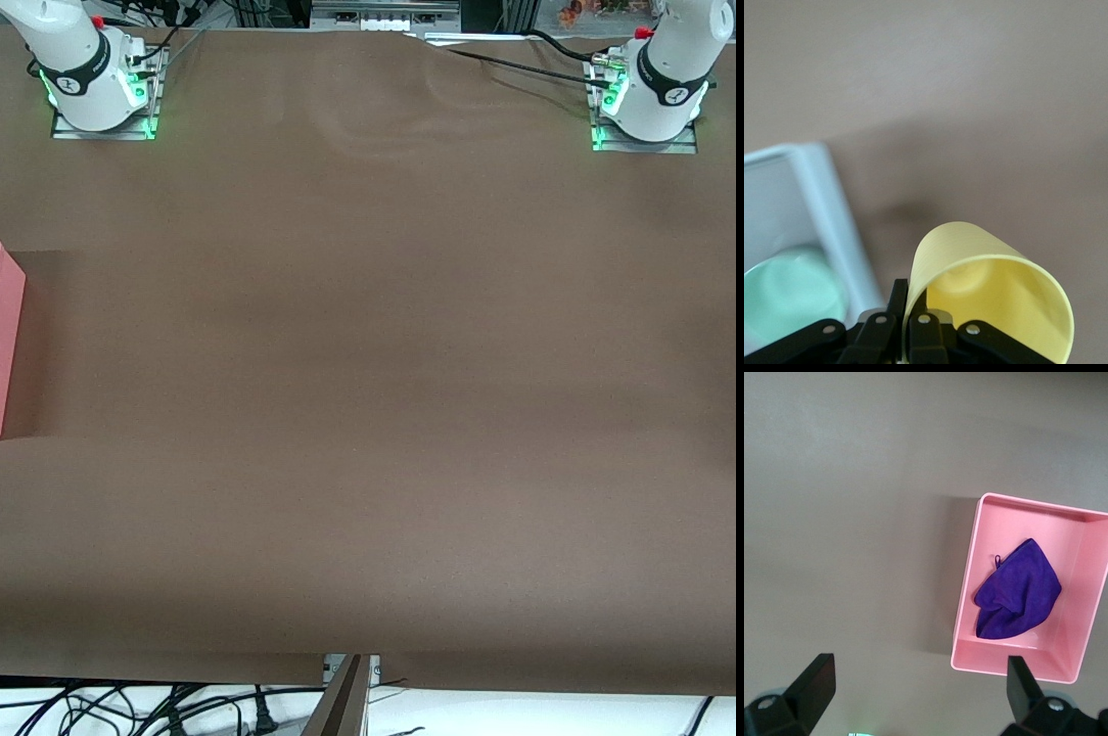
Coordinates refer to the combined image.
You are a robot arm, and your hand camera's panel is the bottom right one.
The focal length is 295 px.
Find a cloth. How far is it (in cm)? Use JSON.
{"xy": [1018, 592], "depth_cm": 58.3}
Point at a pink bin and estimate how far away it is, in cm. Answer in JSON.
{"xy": [966, 577], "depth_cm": 51.6}
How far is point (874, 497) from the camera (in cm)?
56.0
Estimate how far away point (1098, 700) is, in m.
0.666
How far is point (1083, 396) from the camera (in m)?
0.532
